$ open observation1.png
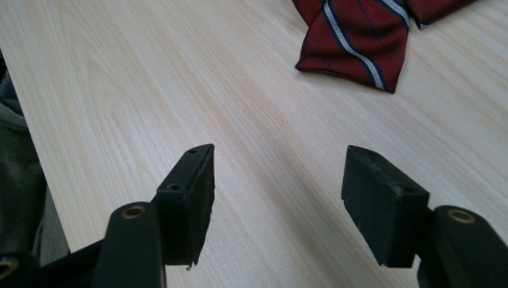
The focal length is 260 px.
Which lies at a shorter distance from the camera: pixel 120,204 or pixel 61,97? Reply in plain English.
Pixel 120,204 is closer to the camera.
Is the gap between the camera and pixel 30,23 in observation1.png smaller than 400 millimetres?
Yes.
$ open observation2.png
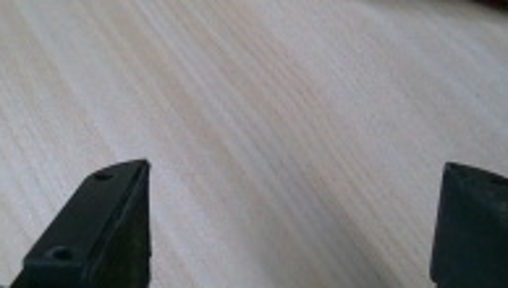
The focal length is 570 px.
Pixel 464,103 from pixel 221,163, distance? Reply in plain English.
Approximately 66 millimetres.
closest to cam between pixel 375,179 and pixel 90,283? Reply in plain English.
Going with pixel 90,283.
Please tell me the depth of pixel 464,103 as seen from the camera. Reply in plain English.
About 149 millimetres from the camera.
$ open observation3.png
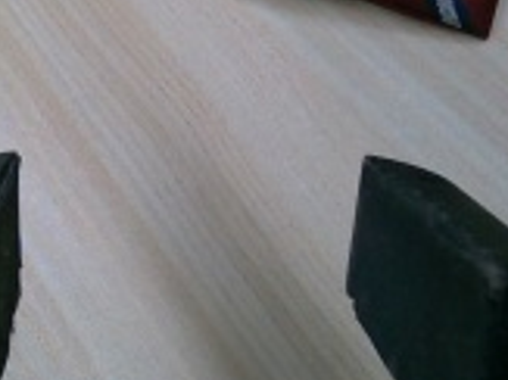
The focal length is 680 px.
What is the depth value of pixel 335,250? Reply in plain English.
Depth: 157 millimetres.
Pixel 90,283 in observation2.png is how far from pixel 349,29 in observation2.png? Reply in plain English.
Looks like 117 millimetres.
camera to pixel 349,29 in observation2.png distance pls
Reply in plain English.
It's 162 millimetres away.
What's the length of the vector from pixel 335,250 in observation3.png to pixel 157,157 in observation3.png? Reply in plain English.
Roughly 46 millimetres in a straight line.
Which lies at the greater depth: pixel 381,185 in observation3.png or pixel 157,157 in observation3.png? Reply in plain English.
Pixel 157,157 in observation3.png, it's more distant.
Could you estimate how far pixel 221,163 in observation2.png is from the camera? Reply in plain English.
I'd estimate 158 millimetres.
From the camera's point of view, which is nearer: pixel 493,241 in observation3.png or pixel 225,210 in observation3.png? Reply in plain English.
I'd say pixel 493,241 in observation3.png.
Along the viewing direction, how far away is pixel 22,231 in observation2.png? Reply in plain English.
The camera is 164 millimetres from pixel 22,231 in observation2.png.
